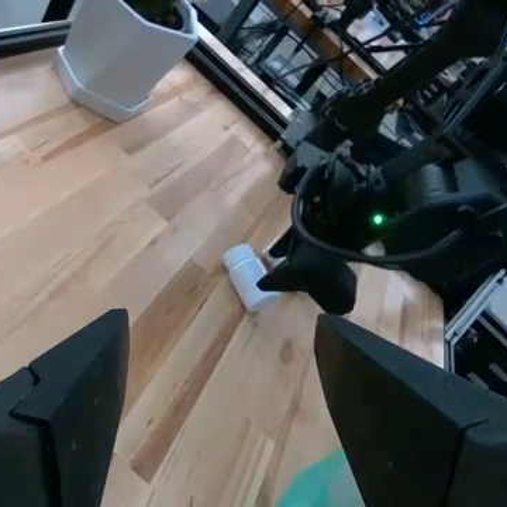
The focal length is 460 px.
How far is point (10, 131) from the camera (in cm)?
47.0
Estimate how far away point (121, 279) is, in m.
0.44
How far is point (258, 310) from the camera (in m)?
0.53
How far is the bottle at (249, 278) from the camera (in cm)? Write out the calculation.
Actual span ≈ 7.4 cm
Edge pixels: (233, 249), (265, 306)
Span in the image = √((265 - 233)² + (306 - 249)²) = 65 px
Distance = focal length × actual span / span in the image = 460 × 7.4 / 65 = 52.4 cm
